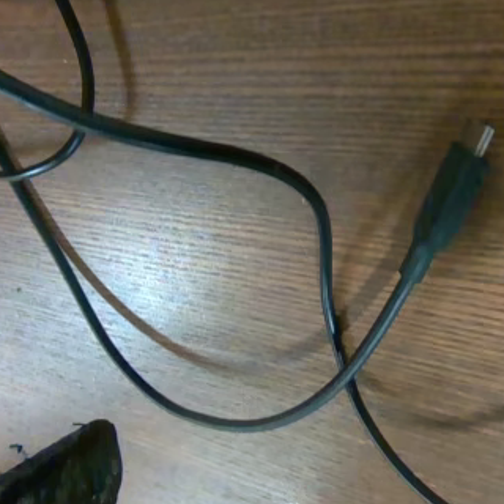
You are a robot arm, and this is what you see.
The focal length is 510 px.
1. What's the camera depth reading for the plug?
119 millimetres
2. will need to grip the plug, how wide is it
10 millimetres
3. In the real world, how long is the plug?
42 millimetres
